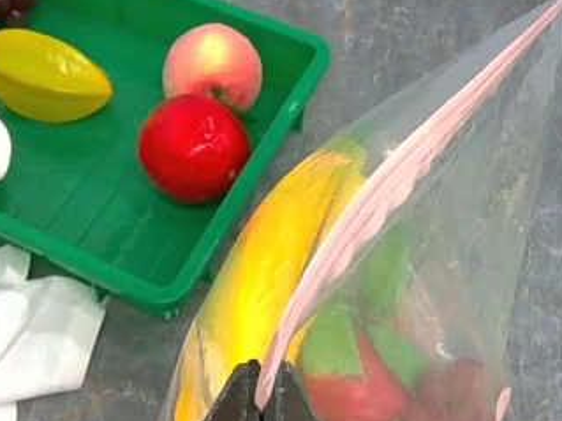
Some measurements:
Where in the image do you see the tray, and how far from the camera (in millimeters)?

(138,288), 410 millimetres

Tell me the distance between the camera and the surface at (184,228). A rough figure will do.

Roughly 502 millimetres from the viewpoint.

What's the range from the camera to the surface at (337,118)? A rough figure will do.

Roughly 572 millimetres from the viewpoint.

